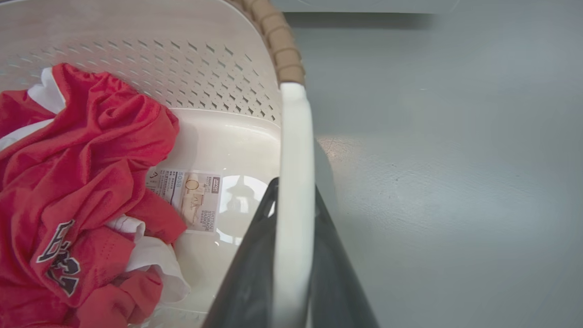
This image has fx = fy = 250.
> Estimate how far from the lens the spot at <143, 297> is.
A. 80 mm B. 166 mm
B. 166 mm
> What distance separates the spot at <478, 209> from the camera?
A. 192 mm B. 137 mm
A. 192 mm
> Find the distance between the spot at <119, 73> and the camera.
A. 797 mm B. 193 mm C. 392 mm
B. 193 mm
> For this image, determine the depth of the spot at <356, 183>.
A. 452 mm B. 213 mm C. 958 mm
B. 213 mm
